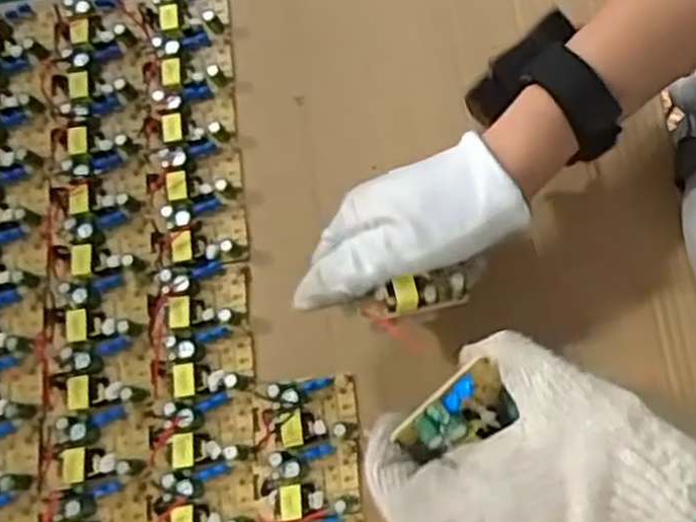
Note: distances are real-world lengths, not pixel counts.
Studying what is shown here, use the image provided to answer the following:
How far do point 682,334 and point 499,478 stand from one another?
0.526 feet

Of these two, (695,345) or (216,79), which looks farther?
(216,79)

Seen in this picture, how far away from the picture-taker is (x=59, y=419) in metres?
0.43

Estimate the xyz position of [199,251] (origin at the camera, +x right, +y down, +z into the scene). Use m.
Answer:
(-0.075, -0.005, 0.449)

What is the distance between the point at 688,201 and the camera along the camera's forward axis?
1.230 ft

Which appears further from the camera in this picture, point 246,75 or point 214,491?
point 246,75

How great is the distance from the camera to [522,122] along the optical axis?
34.9 cm

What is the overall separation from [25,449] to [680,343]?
34.1cm

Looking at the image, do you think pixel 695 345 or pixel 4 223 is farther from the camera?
pixel 4 223

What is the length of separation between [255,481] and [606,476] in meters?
0.19

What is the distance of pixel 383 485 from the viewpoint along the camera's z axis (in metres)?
0.31

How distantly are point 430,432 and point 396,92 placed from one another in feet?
0.74

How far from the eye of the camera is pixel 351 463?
0.41 metres

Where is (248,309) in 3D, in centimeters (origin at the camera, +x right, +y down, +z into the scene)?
(-4.8, 2.6, 44.1)

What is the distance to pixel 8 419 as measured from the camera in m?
0.44

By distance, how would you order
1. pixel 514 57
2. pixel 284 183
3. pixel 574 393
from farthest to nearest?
1. pixel 284 183
2. pixel 514 57
3. pixel 574 393

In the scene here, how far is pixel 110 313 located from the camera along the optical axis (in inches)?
17.81

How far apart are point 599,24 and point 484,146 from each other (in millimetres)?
82

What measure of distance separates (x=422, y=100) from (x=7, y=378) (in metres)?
0.26

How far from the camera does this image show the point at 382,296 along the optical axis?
1.184 feet

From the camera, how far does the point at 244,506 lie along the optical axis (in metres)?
0.41

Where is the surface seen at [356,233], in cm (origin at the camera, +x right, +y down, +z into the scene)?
(0.6, -1.2, 35.3)

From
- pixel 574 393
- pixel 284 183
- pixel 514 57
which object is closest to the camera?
pixel 574 393
